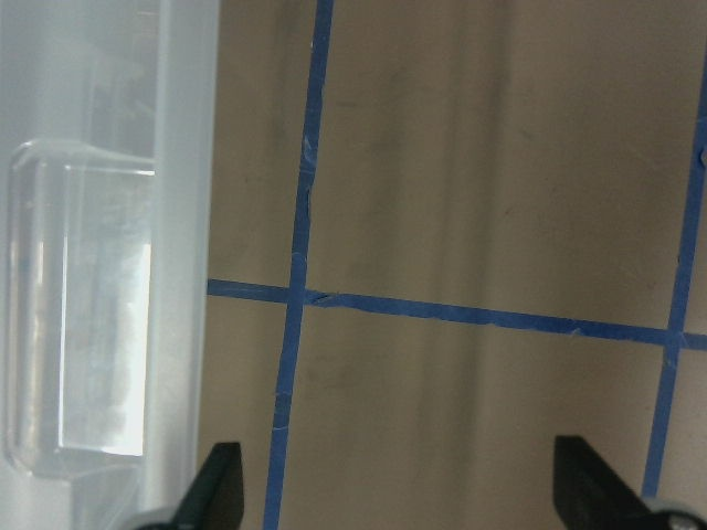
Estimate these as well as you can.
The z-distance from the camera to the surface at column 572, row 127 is 30.8 cm.
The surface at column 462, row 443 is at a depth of 32.1 cm.
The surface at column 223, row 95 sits 30.5 cm from the camera.
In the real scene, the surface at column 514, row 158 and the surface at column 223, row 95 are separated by 17.8 cm, point to point.
